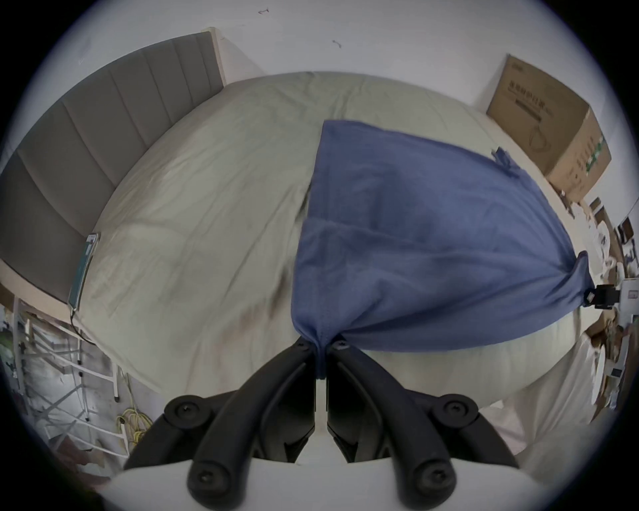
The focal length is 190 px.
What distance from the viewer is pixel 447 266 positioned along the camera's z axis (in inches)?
6.65

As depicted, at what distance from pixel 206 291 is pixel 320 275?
114mm

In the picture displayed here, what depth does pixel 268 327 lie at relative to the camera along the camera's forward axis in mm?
151

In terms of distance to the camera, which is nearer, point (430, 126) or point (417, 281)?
point (417, 281)

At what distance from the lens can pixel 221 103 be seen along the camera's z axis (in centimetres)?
44.3

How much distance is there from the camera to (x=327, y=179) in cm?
23.1

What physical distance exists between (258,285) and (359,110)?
0.435 m

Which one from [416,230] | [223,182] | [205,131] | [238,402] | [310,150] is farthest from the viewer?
[205,131]

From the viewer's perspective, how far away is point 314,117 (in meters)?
0.327

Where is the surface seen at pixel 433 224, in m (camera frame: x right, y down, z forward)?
(0.135, -0.038, 0.197)

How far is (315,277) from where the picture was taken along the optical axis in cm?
16.6

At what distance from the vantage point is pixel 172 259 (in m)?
0.181

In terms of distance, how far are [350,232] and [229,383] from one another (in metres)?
0.183

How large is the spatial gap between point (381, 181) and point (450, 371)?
0.761 feet

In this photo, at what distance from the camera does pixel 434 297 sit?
0.152 meters

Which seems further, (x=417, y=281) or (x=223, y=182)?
(x=223, y=182)

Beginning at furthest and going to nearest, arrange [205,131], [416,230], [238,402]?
[205,131]
[416,230]
[238,402]

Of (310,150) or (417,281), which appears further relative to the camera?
(310,150)

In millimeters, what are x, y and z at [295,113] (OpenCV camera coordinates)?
(-53, -315, 339)

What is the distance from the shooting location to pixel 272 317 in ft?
0.507

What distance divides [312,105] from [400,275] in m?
0.440

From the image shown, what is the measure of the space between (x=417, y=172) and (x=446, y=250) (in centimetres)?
13.2

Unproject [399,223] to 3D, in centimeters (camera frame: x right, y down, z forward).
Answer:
(8.9, -3.7, 19.8)
